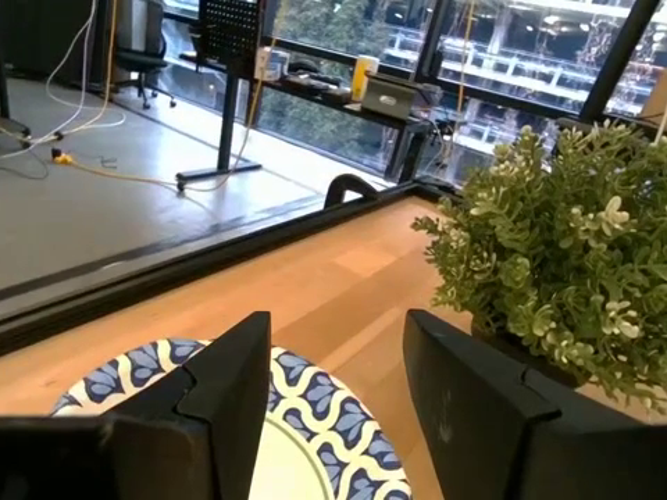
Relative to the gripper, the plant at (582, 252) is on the right.
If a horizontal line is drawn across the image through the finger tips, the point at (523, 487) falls below it.
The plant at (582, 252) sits 23.7 centimetres from the camera.
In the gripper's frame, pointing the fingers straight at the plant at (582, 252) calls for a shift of 14.0 centimetres right and 2.4 centimetres down.
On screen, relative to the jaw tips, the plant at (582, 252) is higher.
